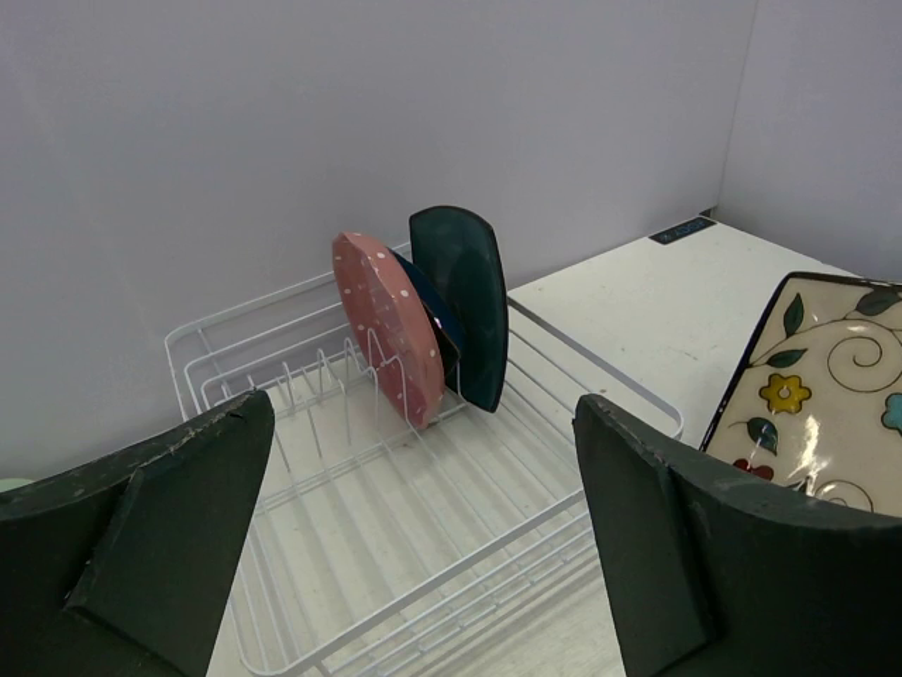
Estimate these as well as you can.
* **end effector to the teal plate at column 453, row 240 axial:** 12.3 inches
* **gripper advance to level with the patterned square plate at column 809, row 412:** 5.7 inches
* **the dish rack at column 396, row 535 separation from fingertips:** 13.4 inches
* **required lateral move for the teal plate at column 453, row 240:** Right
* **the patterned square plate at column 809, row 412 left-right relation to gripper:** Right
* **L/R of the round pink plate at column 386, row 316 w.r.t. gripper:** Left
* **the round pink plate at column 386, row 316 observed depth:** 18.4 inches
